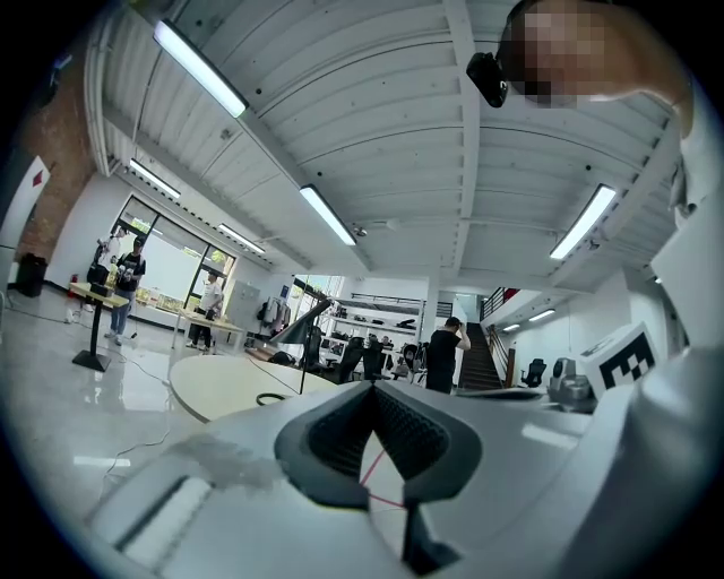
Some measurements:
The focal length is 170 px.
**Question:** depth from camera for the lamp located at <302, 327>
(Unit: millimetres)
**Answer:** It's 649 mm away.

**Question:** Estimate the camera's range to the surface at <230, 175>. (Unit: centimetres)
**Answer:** Maybe 163.4 cm.

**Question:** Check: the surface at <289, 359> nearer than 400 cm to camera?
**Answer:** Yes

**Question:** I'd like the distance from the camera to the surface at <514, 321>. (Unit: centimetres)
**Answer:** About 386.8 cm from the camera.

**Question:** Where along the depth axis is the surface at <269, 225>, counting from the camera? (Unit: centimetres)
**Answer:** Maybe 272.2 cm.

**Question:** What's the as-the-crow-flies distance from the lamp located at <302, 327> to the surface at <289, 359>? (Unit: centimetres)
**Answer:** 129.7 cm

